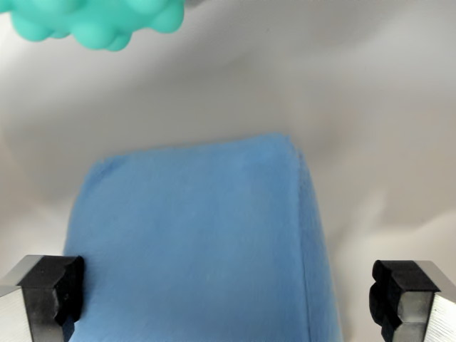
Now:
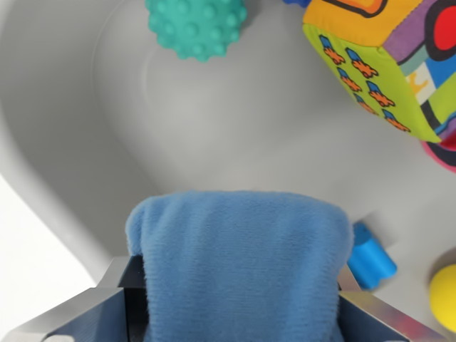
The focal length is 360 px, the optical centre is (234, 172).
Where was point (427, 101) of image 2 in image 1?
out of view
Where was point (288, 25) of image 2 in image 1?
out of view
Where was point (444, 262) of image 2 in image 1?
out of view
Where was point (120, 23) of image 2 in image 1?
out of view
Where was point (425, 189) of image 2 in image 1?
out of view
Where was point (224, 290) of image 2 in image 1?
moved
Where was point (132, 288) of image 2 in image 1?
on the gripper
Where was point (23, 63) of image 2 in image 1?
out of view
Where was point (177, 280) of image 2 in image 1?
moved
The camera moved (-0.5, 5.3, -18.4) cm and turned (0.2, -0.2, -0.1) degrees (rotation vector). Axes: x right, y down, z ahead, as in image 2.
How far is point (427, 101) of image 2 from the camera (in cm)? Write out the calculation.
Match in image 1: out of view, so can't triangulate
Estimated depth: about 18.4 cm
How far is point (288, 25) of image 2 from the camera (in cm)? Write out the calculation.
Match in image 1: out of view, so can't triangulate
Estimated depth: about 28.9 cm
